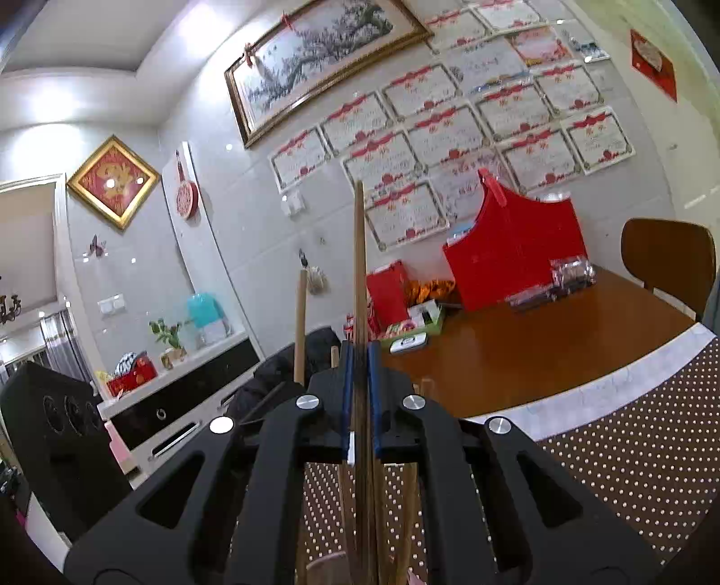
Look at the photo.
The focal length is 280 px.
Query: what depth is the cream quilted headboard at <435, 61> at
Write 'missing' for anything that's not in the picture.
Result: missing
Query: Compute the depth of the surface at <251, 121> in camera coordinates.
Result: It's roughly 1.11 m from the lens.
